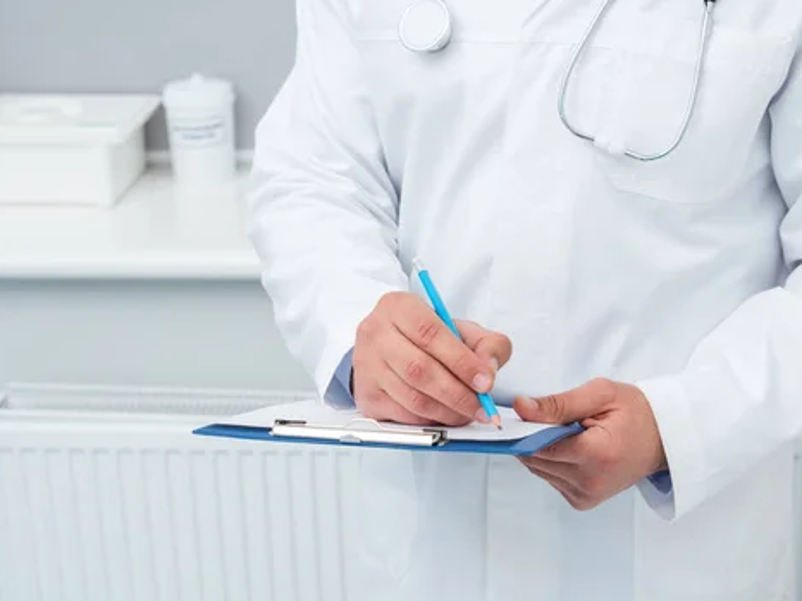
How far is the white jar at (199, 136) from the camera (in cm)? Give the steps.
Edge pixels: (198, 73), (199, 186)
True size: about 15.5 cm
Apparent size = sqrt((199 - 198)^2 + (186 - 73)^2) = 113 px
Focal length: about 1320 px
Depth = focal length * true size / apparent size = 1320 * 15.5 / 113 = 181.1 cm
